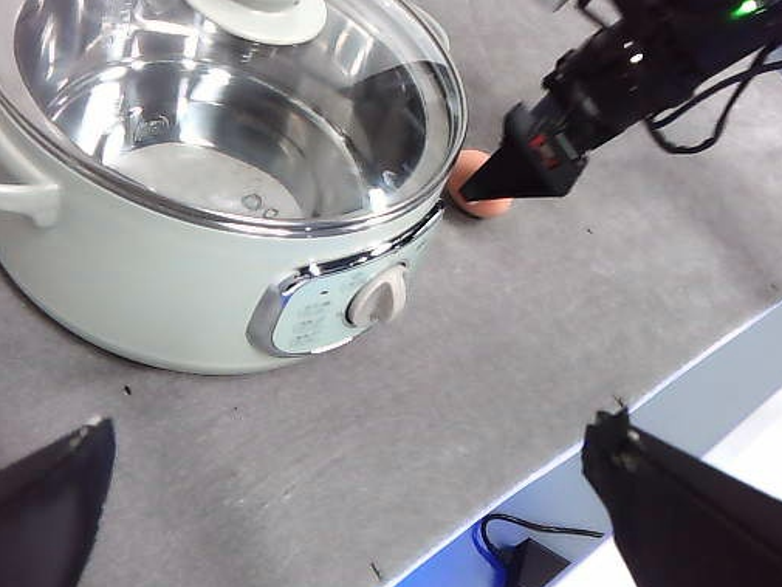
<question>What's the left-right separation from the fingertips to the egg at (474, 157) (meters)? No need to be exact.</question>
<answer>0.09 m to the right.</answer>
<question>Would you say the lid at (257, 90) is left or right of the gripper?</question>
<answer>Left.</answer>
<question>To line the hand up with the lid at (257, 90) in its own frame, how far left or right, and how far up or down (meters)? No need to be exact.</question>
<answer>0.06 m to the left, then 0.04 m up.</answer>
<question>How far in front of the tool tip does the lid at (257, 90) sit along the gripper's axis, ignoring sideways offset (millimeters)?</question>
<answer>~347 mm.</answer>
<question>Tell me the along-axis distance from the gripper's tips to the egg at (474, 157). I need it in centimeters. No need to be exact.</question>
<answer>~41 cm.</answer>
